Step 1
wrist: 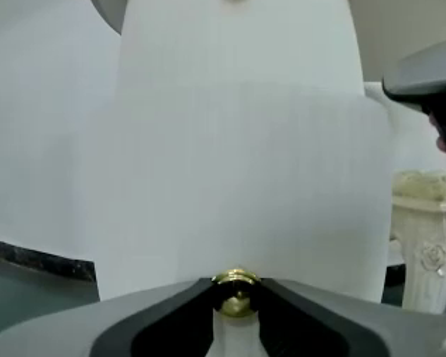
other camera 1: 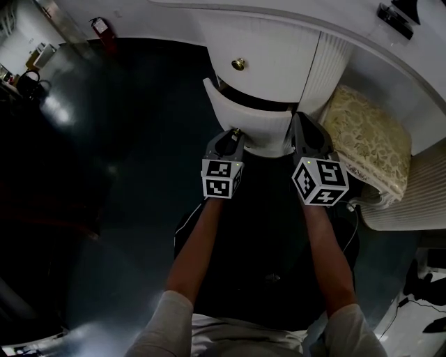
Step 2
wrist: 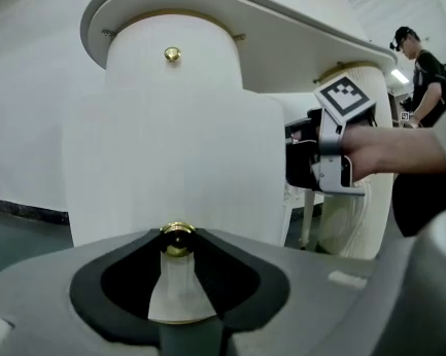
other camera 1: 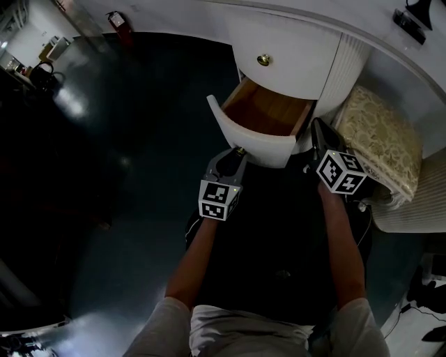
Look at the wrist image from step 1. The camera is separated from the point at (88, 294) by 26 inches.
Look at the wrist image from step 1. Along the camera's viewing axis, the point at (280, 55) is 6 inches out.
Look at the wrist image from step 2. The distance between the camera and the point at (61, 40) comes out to 16 inches.
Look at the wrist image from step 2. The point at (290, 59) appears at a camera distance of 17 inches.
